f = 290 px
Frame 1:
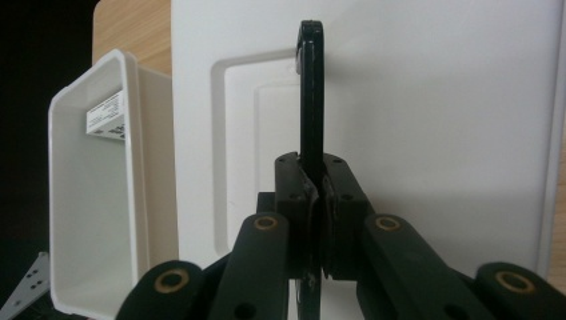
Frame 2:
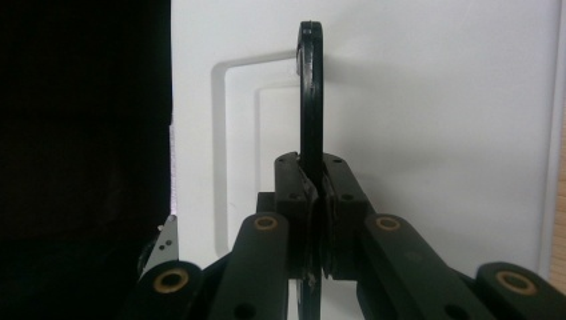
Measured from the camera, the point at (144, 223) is 104.7 cm away.
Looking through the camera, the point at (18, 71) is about 73.6 cm away.
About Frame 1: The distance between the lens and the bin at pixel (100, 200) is 35.9 cm.
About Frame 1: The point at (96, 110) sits 34.2 cm from the camera.
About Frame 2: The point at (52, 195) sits 84.7 cm from the camera.
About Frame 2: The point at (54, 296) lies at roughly 89.6 cm from the camera.
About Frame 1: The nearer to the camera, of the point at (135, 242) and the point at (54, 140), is the point at (135, 242).
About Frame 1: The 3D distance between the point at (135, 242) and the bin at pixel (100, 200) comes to 17.6 cm.
